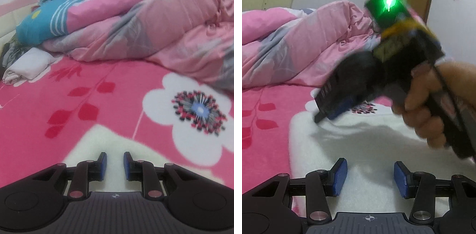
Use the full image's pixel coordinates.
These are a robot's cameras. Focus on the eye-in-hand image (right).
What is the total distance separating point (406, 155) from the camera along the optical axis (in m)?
0.173

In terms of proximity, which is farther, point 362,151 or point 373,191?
point 362,151

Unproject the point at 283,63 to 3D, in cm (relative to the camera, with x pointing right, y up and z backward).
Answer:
(-22.6, 16.0, -46.9)

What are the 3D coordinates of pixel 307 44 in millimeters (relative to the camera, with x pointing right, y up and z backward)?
(-165, 230, -504)

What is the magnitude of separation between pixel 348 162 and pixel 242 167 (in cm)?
15.1

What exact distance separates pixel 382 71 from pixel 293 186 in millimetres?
119

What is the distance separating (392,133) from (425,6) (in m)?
2.314

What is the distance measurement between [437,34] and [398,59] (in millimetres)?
2039

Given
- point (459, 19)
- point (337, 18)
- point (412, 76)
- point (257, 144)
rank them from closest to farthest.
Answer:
point (412, 76) → point (257, 144) → point (337, 18) → point (459, 19)

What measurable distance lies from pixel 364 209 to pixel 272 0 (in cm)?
228.8

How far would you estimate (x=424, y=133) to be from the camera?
161mm

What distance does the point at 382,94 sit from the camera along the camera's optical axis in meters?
0.188

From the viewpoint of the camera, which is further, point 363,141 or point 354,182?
point 363,141

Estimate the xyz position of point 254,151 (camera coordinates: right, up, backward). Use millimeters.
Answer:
(-157, -49, -224)

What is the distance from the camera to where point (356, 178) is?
138 millimetres

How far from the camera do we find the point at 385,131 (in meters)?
0.218

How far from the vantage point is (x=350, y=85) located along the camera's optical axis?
0.157m

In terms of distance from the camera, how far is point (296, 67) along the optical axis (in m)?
0.508

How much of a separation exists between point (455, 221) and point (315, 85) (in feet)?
1.731

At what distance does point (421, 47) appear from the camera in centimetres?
13.3

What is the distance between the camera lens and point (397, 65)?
151mm

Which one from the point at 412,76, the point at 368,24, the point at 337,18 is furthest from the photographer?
the point at 368,24

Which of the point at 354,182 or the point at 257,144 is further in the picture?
the point at 257,144
